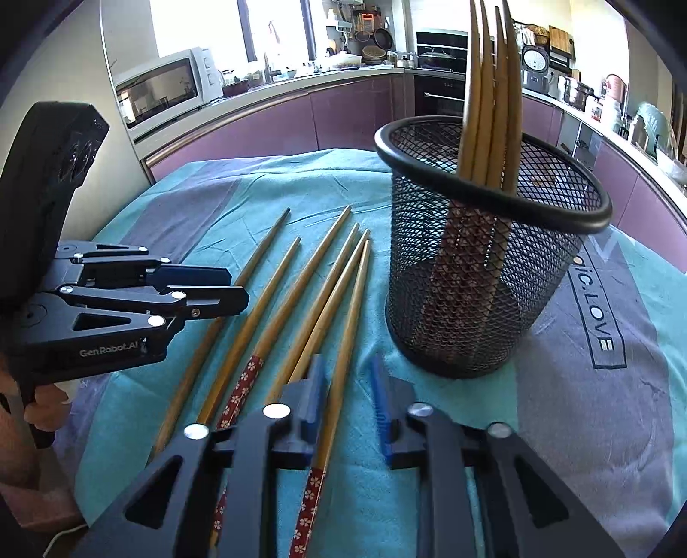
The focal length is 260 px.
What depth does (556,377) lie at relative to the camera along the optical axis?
0.106 meters

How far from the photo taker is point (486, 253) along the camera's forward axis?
0.067 meters

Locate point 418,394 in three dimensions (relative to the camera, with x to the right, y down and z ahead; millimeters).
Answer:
(35, 46, 117)

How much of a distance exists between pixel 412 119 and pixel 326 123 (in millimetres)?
1211

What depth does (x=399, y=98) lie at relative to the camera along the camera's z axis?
1716 mm

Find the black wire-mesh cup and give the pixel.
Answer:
(536,279)

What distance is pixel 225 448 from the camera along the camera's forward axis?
6.5 centimetres

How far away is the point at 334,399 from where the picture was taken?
117mm

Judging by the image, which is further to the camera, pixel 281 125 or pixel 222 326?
pixel 281 125

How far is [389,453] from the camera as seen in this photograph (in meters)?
0.068

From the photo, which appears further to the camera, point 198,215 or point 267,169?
point 267,169

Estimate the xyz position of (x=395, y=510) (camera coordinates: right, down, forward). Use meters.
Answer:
(0.021, 0.090, 0.083)

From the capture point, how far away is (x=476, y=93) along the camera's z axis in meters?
0.083

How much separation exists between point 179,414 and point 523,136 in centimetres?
22.9

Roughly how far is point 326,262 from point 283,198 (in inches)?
4.13

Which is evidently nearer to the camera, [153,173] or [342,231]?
[342,231]

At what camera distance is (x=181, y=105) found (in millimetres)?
562
